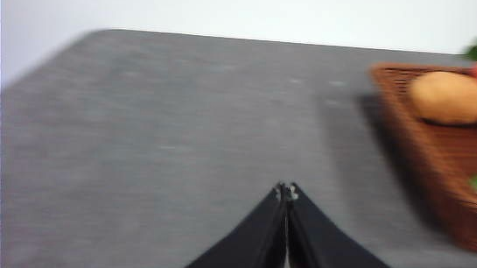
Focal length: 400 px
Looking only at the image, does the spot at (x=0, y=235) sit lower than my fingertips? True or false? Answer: true
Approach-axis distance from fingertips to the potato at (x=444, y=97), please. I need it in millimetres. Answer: about 320 millimetres
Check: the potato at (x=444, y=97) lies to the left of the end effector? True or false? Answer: false
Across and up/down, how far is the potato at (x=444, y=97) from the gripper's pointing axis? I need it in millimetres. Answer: 180 millimetres to the right, then 68 millimetres down
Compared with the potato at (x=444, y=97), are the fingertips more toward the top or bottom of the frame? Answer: bottom
